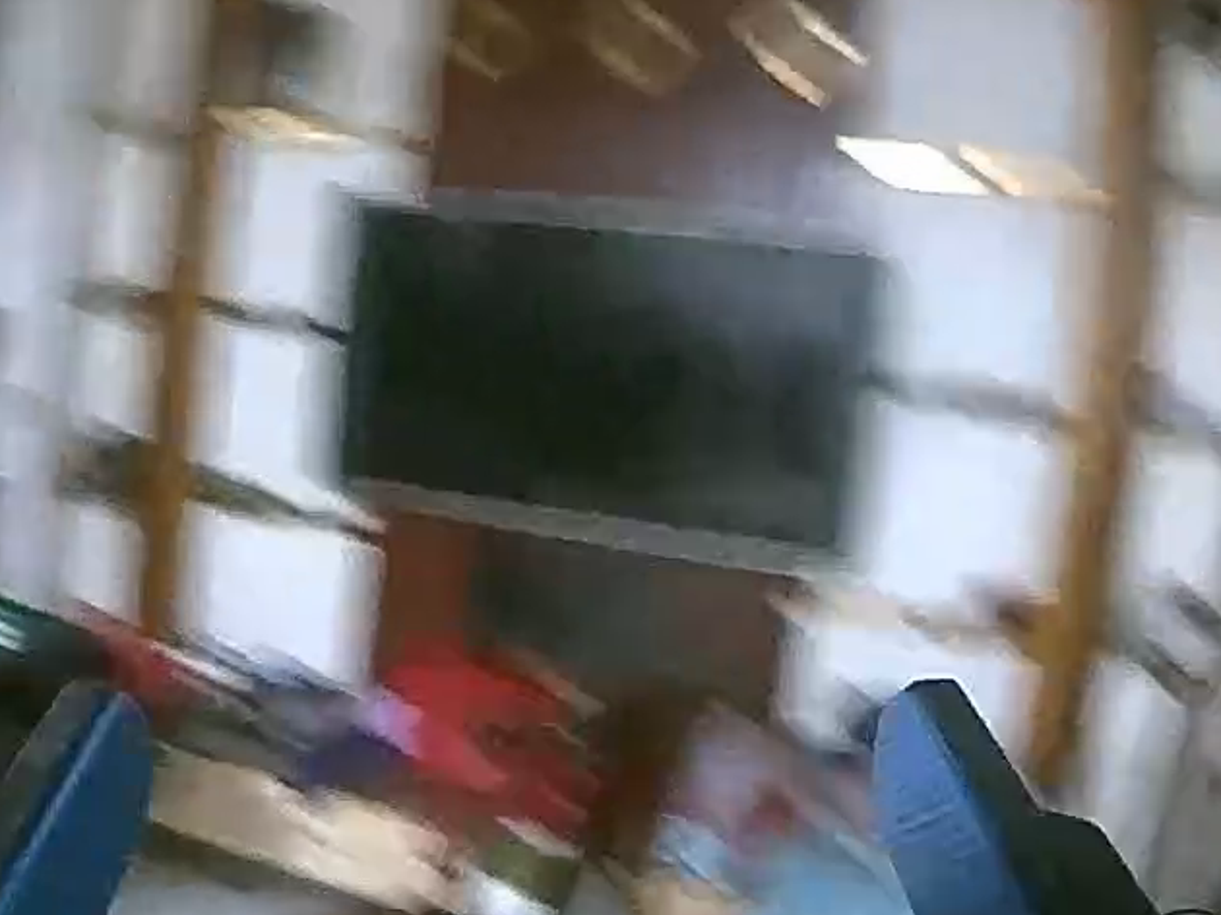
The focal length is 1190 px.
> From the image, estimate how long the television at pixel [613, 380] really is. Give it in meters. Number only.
1.11
